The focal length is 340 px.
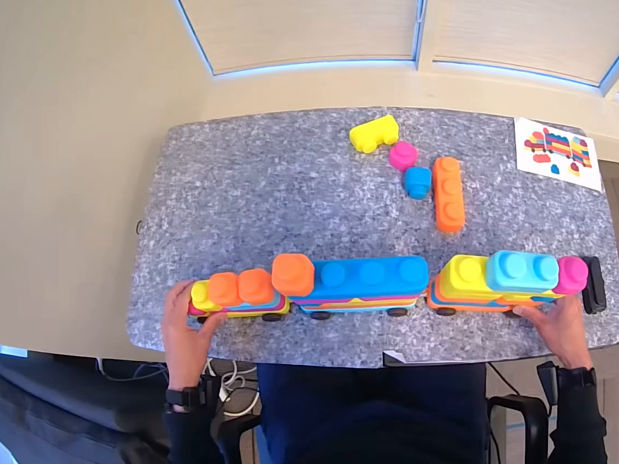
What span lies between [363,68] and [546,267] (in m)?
1.072

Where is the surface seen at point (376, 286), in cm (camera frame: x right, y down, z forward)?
(7.7, 6.3, 38.0)

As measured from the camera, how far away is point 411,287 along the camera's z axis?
1.234 feet

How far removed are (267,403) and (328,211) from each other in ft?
1.273

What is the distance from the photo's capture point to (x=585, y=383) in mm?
327

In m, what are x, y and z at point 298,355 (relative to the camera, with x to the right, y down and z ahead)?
(-0.022, 0.199, 0.526)

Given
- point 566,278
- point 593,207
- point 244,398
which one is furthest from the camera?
point 244,398

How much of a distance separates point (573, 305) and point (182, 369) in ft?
1.902

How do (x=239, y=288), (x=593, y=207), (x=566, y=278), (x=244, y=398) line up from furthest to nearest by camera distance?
1. (x=244, y=398)
2. (x=593, y=207)
3. (x=239, y=288)
4. (x=566, y=278)

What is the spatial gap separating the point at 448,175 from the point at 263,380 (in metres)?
0.525

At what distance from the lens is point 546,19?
839 mm

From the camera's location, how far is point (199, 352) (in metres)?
0.476

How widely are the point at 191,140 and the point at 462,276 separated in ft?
2.057

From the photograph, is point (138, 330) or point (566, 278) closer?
point (566, 278)

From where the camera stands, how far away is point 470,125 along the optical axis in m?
0.619

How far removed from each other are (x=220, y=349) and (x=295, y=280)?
0.874 ft

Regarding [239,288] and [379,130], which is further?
[379,130]

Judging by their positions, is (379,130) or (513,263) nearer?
(513,263)

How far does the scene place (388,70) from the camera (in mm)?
1161

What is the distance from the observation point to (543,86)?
1089 mm

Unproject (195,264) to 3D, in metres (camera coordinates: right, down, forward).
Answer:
(-0.218, 0.058, 0.616)

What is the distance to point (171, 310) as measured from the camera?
1.598ft

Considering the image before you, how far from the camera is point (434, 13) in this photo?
3.055ft
